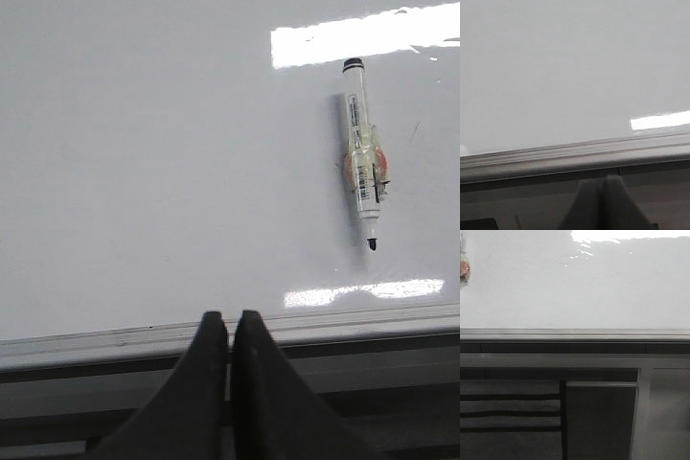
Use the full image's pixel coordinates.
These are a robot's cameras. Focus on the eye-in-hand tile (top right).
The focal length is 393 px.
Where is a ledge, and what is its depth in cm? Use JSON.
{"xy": [600, 153], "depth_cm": 29.6}
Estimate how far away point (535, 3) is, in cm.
31.7
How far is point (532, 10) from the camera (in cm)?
31.8
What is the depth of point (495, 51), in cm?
32.1
